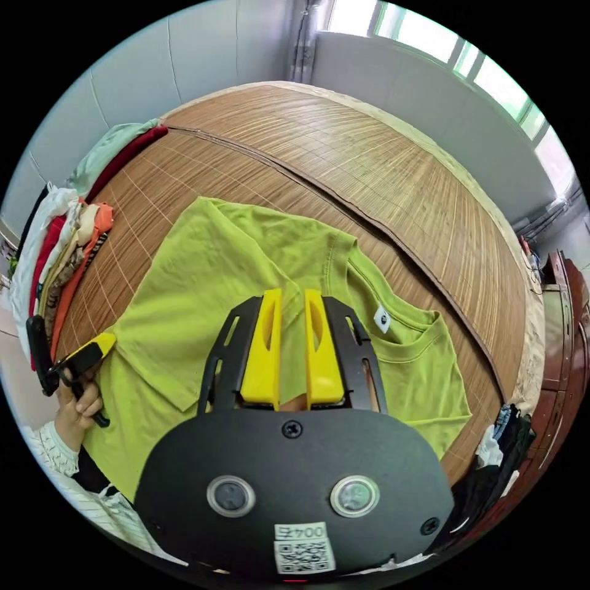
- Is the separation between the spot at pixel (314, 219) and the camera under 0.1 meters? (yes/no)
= no
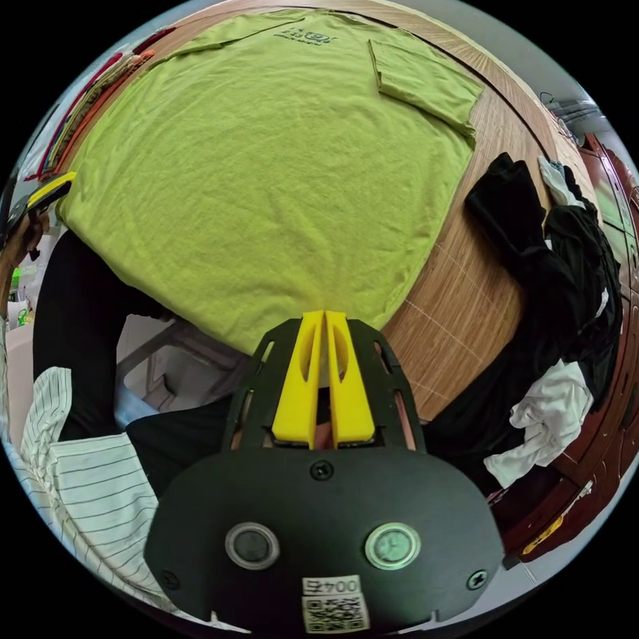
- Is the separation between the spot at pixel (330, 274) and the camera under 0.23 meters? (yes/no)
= yes
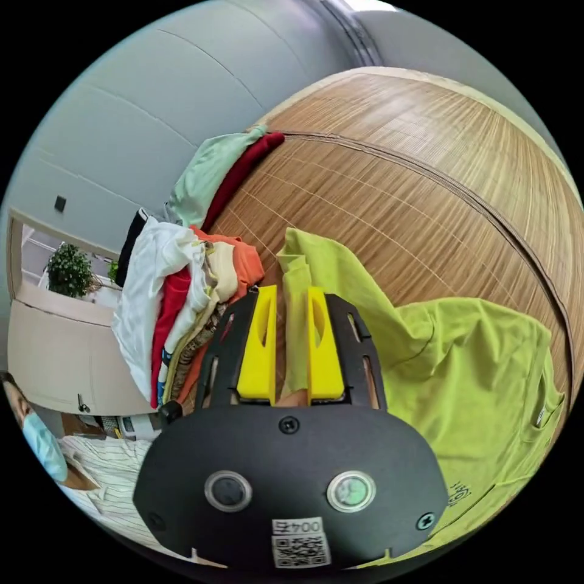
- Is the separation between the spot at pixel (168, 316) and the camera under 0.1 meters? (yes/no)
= no
